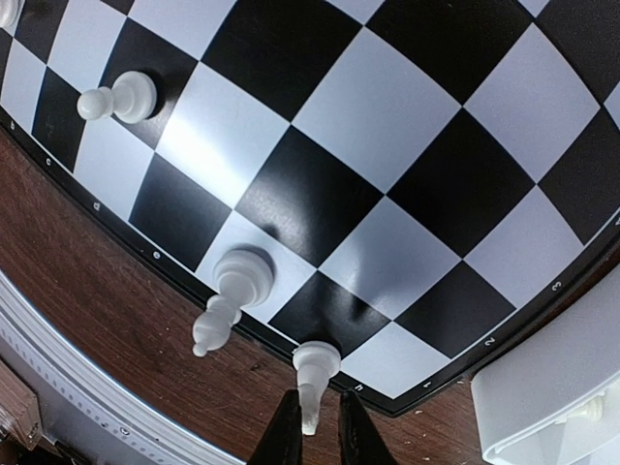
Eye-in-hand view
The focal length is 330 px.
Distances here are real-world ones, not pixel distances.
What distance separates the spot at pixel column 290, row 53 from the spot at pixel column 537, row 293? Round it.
roughly 11 cm
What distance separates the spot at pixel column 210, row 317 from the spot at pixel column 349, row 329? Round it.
roughly 5 cm
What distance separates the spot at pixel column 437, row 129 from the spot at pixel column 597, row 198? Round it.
roughly 6 cm
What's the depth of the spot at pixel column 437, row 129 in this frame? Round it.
roughly 8 cm
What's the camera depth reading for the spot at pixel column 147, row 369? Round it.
roughly 18 cm
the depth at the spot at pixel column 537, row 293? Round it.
roughly 9 cm
